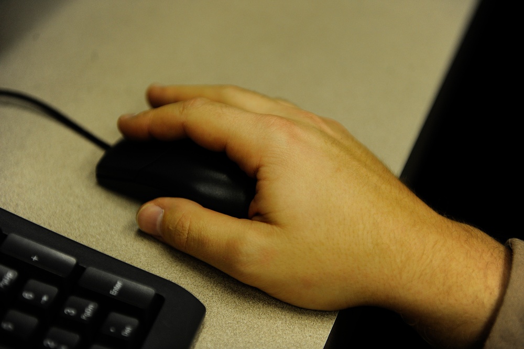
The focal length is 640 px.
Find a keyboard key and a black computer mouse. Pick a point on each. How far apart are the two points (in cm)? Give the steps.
Keyboard key: pixel (117, 287), depth ≈ 30.5 cm
Black computer mouse: pixel (176, 173), depth ≈ 35.7 cm
Offset across the image ≈ 5.8 cm
Depth offset = 35.7 − 30.5 = 5.2 cm
Total distance = √(offset across the image² + depth offset²) = √(5.8² + 5.2²) = 7.8 cm
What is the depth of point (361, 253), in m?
0.341
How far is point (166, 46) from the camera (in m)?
0.456
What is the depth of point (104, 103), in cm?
41.6
